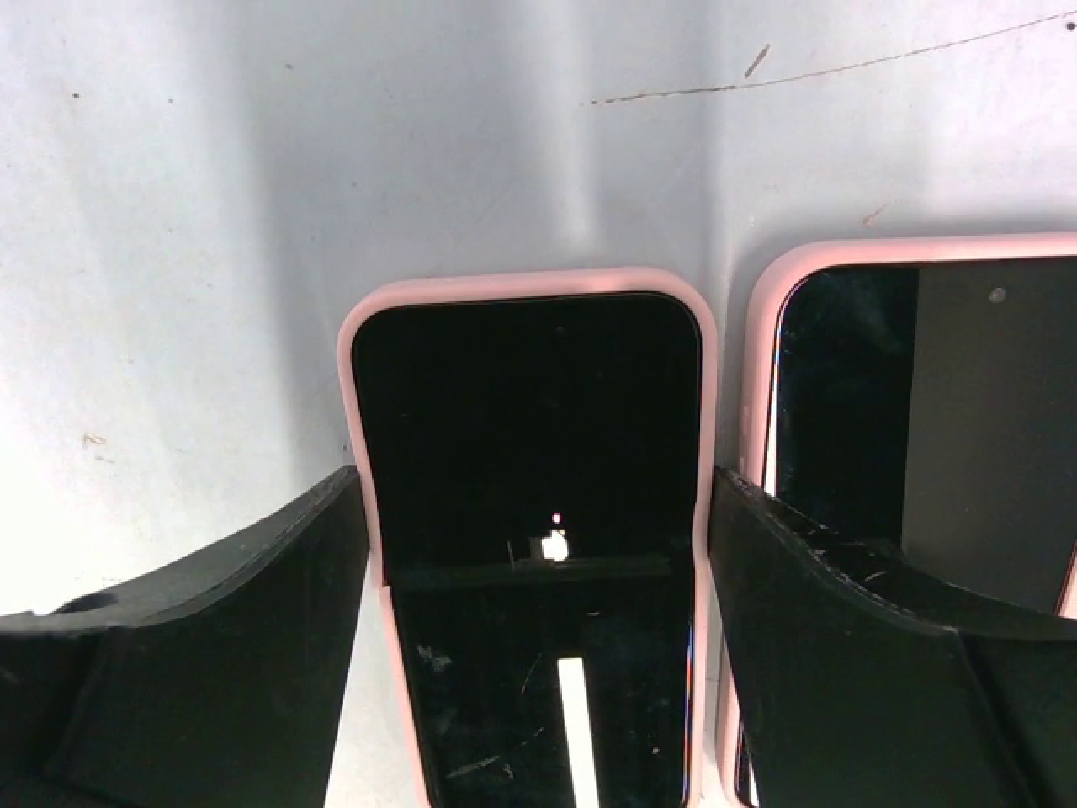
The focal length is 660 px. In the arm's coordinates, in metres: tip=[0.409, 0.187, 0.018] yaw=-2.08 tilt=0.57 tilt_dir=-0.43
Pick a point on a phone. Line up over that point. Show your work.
Phone: pixel (532, 411)
Spot straight below the gripper: (540, 483)
Gap right in the image ≈ 0.000 m
Gap up in the image ≈ 0.021 m
Image right, in the arm's axes = (cos(yaw), sin(yaw)) = (cos(-2.08), sin(-2.08)) = (-0.487, -0.873)
Image up, in the arm's axes = (-sin(yaw), cos(yaw)) = (0.873, -0.487)
Move = gap right × image right + gap up × image up = 0.000 × (-0.487, -0.873) + 0.021 × (0.873, -0.487) = (0.018, -0.010) m
Goal = tip + move = (0.409, 0.187) + (0.018, -0.010) = (0.427, 0.177) m
Length of the move = √(0.018² + (-0.010)²) = 0.021 m
Lined up already (within 0.02 m)? 0.021 ≥ 0.02, so no
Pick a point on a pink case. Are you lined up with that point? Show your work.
Pink case: pixel (633, 278)
Spot straight below the gripper: (540, 483)
Gap right in the image ≈ 0.019 m
Gap up in the image ≈ 0.047 m
Image right, in the arm's axes = (cos(yaw), sin(yaw)) = (cos(-2.08), sin(-2.08)) = (-0.487, -0.873)
Image up, in the arm's axes = (-sin(yaw), cos(yaw)) = (0.873, -0.487)
Move = gap right × image right + gap up × image up = 0.019 × (-0.487, -0.873) + 0.047 × (0.873, -0.487) = (0.032, -0.039) m
Goal = tip + move = (0.409, 0.187) + (0.032, -0.039) = (0.441, 0.148) m
Length of the move = √(0.032² + (-0.039)²) = 0.050 m
Lined up (within 0.02 m)? 0.050 ≥ 0.02, so no
